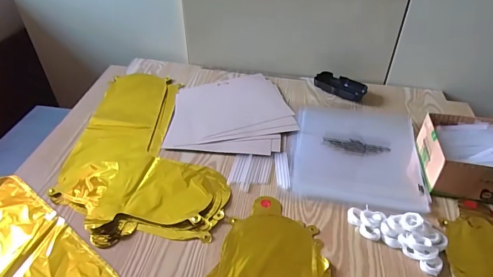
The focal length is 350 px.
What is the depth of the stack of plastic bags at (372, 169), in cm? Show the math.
Opposite edges: (292, 165), (420, 166)
Real size ~ 22.6 cm
Size in the image = sqrt((420 - 292)**2 + (166 - 165)**2) = 128 px
Depth = focal length * real size / size in the image = 350 * 22.6 / 128 = 61.8 cm
